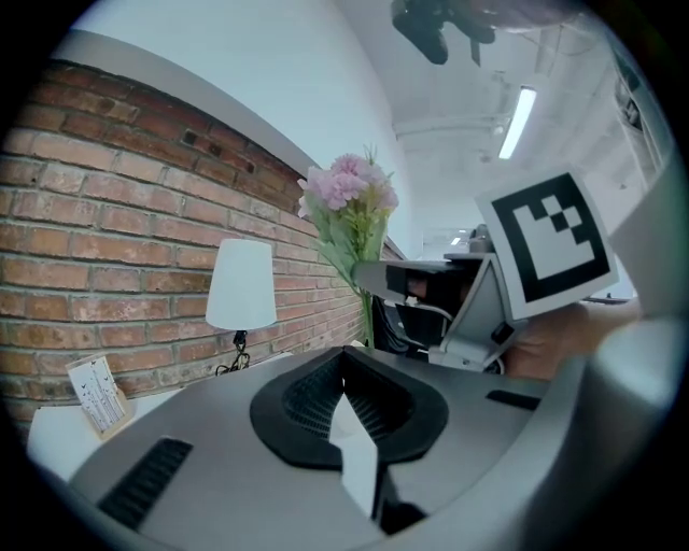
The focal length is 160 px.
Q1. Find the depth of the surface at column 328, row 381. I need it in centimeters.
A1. 8.5 centimeters

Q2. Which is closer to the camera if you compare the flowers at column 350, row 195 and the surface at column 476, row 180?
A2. the flowers at column 350, row 195

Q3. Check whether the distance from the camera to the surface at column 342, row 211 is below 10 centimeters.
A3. no

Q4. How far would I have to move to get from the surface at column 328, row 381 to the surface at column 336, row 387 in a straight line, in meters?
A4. 0.013 meters

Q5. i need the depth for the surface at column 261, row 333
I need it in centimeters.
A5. 48.5 centimeters

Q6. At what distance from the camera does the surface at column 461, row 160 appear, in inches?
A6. 78.9 inches

